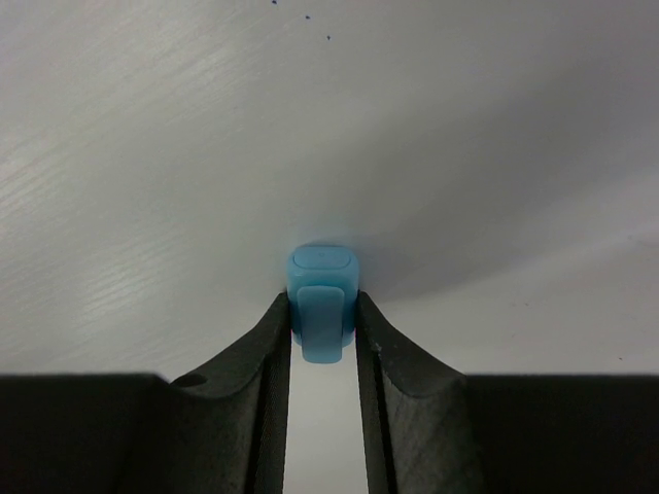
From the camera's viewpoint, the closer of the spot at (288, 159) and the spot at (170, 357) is the spot at (288, 159).
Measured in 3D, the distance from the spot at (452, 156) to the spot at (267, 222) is 5.8 centimeters.
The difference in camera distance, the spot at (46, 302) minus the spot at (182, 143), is 3.9 centimeters.
